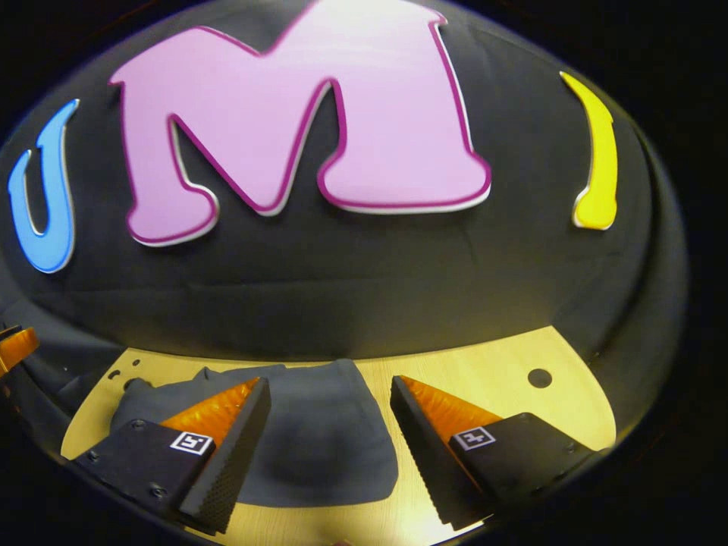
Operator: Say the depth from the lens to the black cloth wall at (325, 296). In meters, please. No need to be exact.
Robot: 0.31m
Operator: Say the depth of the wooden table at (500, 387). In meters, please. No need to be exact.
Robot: 0.33m
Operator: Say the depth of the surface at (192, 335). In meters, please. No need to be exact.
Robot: 0.34m
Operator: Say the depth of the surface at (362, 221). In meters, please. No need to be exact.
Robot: 0.24m
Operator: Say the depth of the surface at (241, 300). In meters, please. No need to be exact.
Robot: 0.30m
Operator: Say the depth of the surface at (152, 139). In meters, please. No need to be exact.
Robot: 0.13m
